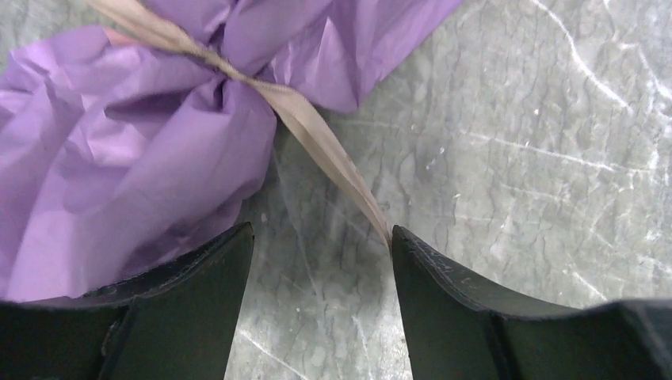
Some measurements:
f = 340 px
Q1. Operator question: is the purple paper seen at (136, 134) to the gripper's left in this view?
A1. yes

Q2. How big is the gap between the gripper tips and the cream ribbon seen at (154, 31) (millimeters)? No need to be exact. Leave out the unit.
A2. 107

